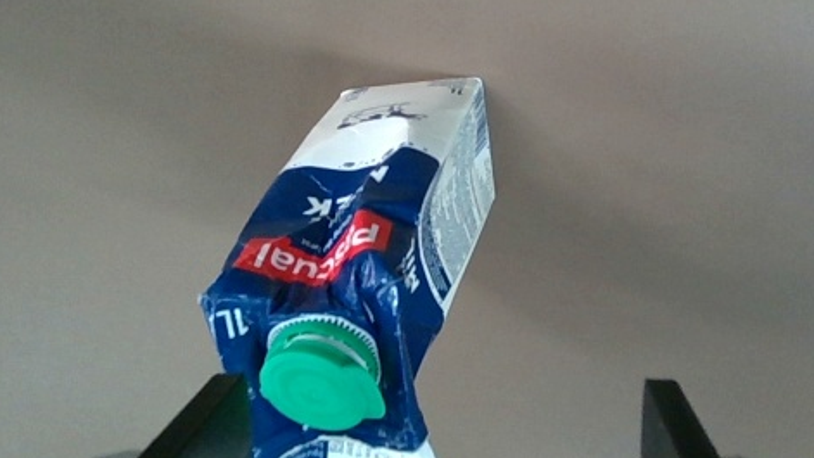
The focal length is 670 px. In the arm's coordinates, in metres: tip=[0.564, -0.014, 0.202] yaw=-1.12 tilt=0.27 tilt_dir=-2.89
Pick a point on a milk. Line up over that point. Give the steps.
Milk: at (363, 277)
Going straight down, the gripper lands at: (491, 127)
Offset right in the image ≈ -0.026 m
Offset up in the image ≈ 0.019 m (measured in the arm's xy plane; from this camera angle, the point appears below the landing spot)
Image right, in the arm's axes = (cos(yaw), sin(yaw)) = (cos(-1.12), sin(-1.12)) = (0.436, -0.900)
Image up, in the arm's axes = (-sin(yaw), cos(yaw)) = (0.900, 0.436)
Move = offset right × image right + offset up × image up = -0.026 × (0.436, -0.900) + 0.019 × (0.900, 0.436) = (0.006, 0.032) m
New position = tip + move = (0.564, -0.014) + (0.006, 0.032) = (0.570, 0.018) m
Length of the move = √(0.006² + 0.032²) = 0.033 m
Lined up to begin with (within 0.02 m)? 0.033 ≥ 0.02, so no
